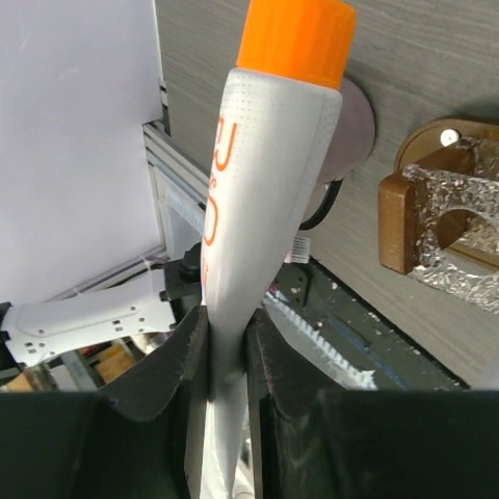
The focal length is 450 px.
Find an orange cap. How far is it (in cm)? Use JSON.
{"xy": [297, 36], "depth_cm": 10.1}
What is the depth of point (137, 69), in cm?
69.6
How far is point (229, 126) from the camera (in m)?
0.112
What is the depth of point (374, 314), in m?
0.483
